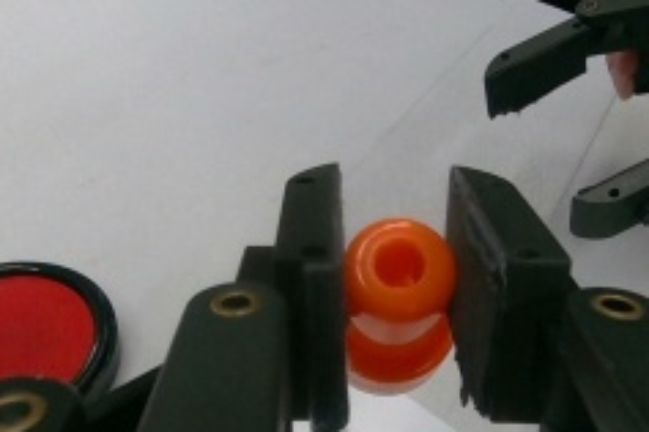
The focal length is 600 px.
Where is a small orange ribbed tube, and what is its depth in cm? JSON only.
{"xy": [398, 255], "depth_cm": 10.4}
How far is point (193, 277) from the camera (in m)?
0.23
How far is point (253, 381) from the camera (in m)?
0.06
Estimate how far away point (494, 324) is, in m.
0.09
